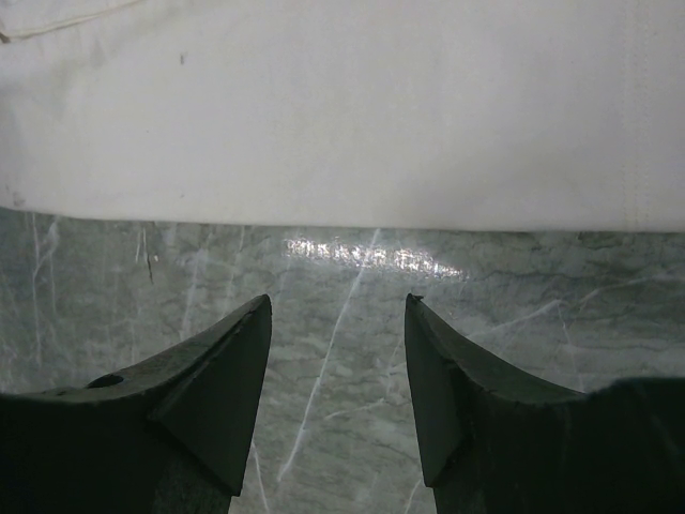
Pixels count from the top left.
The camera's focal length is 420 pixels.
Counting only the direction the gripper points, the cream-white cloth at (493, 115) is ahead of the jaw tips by 6.4 cm.
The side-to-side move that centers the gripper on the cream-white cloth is 6.0 cm right.
